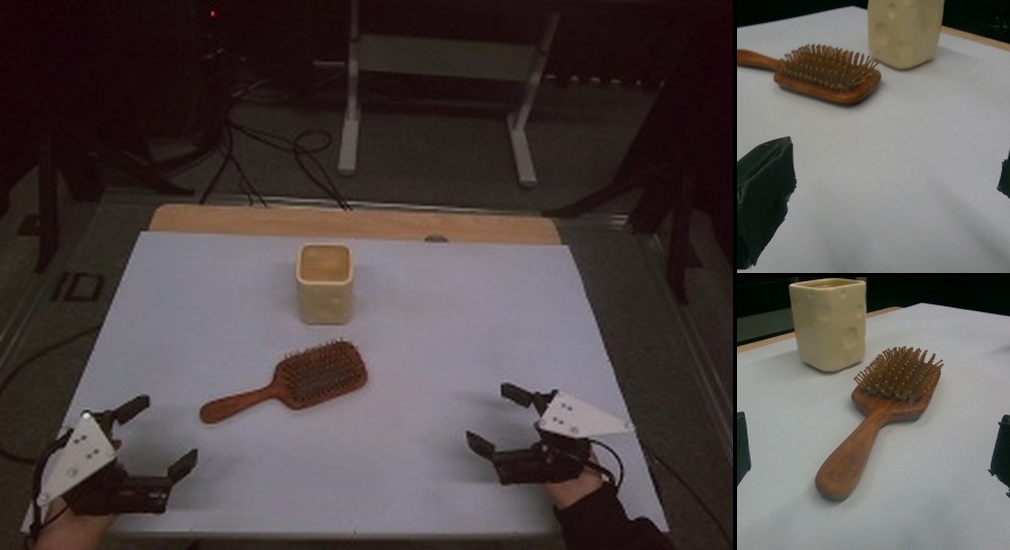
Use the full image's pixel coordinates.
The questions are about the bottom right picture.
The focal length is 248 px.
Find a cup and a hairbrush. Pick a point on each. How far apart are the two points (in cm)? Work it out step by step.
Cup: at (829, 322), depth ≈ 30.9 cm
Hairbrush: at (873, 418), depth ≈ 23.4 cm
Difference across the image ≈ 12.8 cm
Depth difference = 30.9 - 23.4 = 7.5 cm
Straight-line distance = √(difference across the image² + depth difference²) = √(12.8² + 7.5²) = 14.8 cm
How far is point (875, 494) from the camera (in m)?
0.18
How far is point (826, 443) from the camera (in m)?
0.23
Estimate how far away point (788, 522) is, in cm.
16.9
